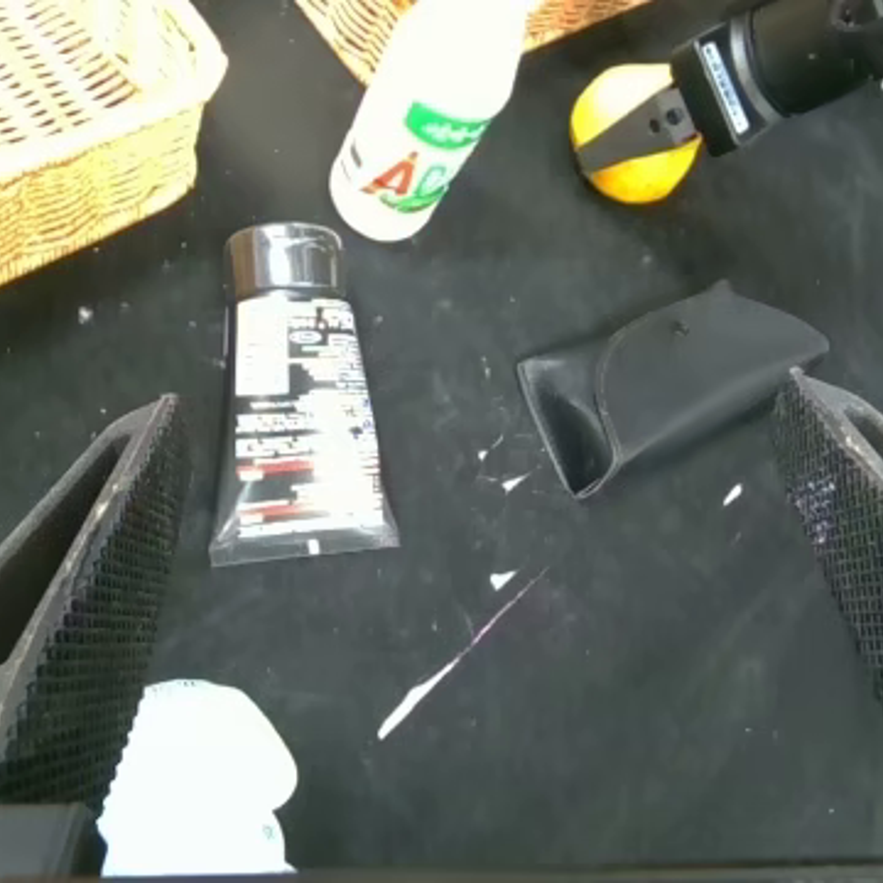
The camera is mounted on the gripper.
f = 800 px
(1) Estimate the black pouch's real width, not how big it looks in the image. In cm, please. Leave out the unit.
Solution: 6.5
